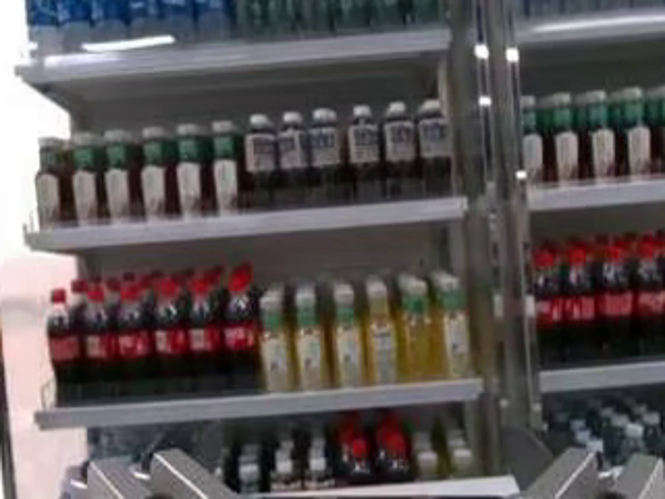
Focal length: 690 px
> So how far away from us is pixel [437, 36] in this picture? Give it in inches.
53.1 inches
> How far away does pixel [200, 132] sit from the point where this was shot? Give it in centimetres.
137.9 centimetres
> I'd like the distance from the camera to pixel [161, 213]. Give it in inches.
53.9 inches
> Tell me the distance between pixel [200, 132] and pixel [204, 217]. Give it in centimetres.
17.3 centimetres
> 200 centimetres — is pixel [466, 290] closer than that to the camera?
Yes
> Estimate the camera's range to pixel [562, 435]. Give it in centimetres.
145.5 centimetres
